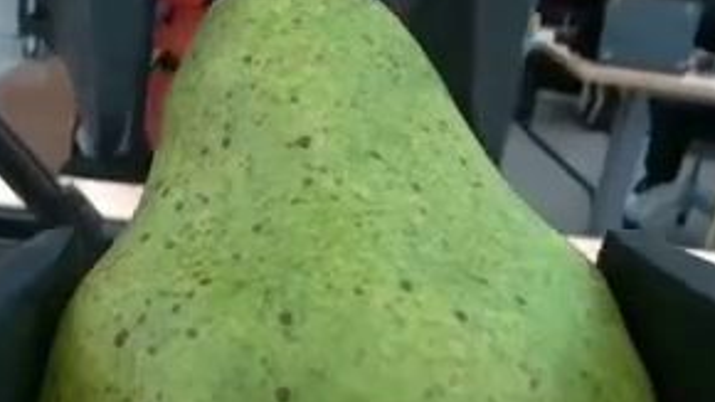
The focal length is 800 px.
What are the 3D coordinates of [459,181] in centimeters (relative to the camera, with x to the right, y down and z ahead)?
(1.1, -0.2, 9.2)

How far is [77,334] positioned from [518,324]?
0.045 m

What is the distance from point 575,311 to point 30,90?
118.32 inches

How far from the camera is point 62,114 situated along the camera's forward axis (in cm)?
277.7

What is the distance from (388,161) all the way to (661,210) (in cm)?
283.8

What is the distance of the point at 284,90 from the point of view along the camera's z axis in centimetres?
9.4

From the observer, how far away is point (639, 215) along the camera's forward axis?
2759 millimetres

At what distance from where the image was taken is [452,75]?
0.440ft

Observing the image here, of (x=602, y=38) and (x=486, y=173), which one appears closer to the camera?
(x=486, y=173)

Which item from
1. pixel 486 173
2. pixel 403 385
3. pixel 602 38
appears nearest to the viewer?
pixel 403 385

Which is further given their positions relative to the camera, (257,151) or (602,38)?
(602,38)

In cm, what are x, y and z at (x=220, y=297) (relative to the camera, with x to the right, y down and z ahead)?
(-1.4, 0.9, 7.9)

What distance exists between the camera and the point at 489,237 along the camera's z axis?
0.289 ft

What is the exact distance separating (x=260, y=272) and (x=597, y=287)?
39 mm

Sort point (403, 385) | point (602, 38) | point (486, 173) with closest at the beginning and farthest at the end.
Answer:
point (403, 385), point (486, 173), point (602, 38)

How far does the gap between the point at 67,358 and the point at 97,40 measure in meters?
0.050

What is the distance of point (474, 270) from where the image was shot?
3.31 inches

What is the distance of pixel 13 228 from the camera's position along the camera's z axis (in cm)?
51.1

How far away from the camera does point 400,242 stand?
0.083 meters

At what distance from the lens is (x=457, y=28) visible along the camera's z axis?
5.38 inches

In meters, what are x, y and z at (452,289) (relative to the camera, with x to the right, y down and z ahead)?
(0.009, 0.008, 0.081)

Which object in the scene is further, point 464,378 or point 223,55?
point 223,55
